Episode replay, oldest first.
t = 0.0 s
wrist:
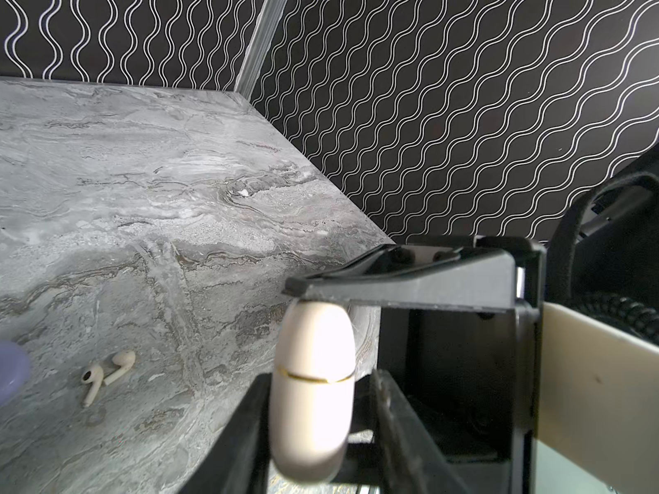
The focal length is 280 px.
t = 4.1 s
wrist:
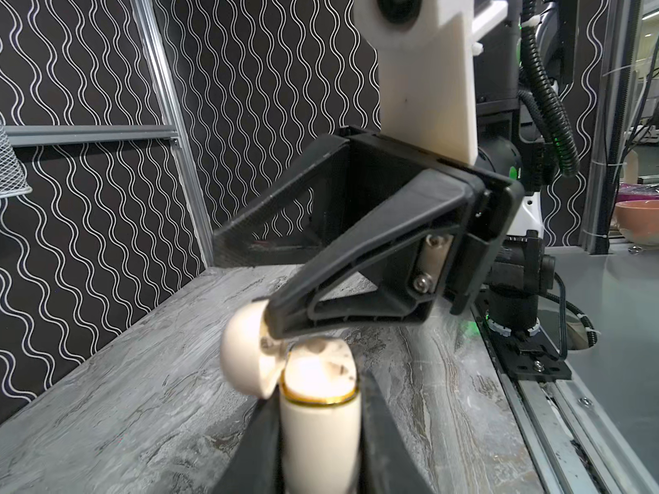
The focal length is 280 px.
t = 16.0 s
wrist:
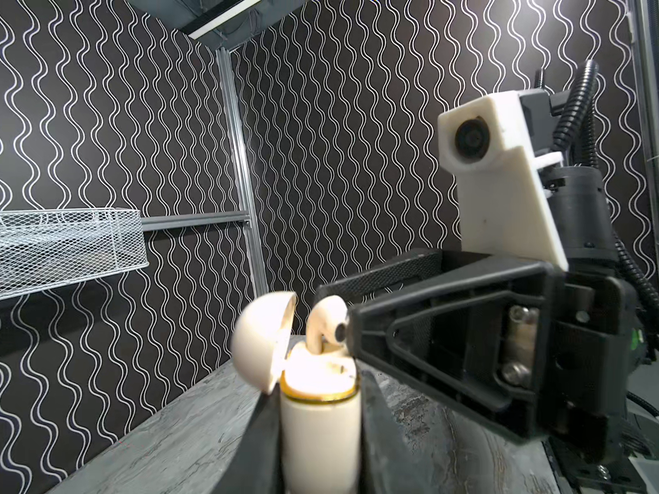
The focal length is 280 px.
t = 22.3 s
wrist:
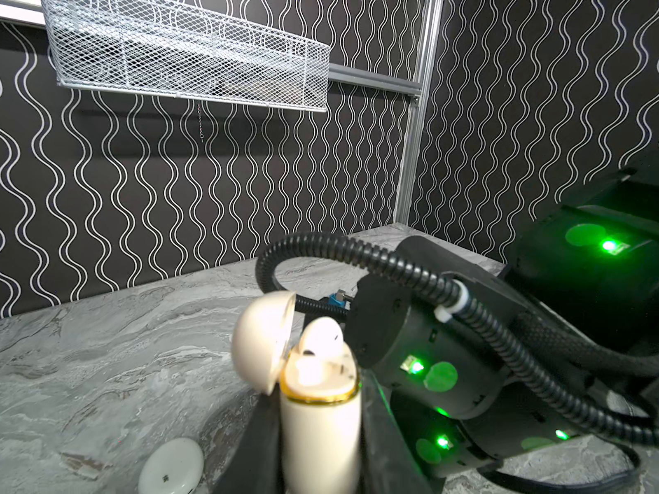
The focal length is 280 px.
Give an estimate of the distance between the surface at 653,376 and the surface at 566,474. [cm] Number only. 26.1
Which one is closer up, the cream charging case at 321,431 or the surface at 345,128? cream charging case at 321,431
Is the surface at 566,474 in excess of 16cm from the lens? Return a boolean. true
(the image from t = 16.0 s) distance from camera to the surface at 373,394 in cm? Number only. 8.1
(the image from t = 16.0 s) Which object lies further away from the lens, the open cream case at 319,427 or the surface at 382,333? surface at 382,333
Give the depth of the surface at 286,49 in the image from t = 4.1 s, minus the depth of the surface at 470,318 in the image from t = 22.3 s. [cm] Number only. 54.6
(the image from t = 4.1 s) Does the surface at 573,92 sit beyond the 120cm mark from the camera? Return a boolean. false
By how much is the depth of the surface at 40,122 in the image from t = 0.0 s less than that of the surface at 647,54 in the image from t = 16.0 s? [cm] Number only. 12.6
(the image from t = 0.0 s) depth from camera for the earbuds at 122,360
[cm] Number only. 26.8
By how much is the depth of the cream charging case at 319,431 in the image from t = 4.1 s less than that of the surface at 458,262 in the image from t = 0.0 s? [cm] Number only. 3.1
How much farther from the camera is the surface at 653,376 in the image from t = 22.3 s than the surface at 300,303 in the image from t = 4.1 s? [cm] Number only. 2.0
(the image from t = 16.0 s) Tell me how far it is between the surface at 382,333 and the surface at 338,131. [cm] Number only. 78.6
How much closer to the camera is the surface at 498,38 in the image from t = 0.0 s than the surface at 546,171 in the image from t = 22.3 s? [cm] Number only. 10.4
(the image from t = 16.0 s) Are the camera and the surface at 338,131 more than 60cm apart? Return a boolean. true
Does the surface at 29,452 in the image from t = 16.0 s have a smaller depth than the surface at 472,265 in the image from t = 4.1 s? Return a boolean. false
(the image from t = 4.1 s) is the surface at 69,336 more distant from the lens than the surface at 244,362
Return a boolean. true
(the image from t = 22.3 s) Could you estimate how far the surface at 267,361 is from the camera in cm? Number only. 7.3
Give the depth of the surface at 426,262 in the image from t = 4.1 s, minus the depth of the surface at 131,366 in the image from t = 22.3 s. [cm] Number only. -23.7
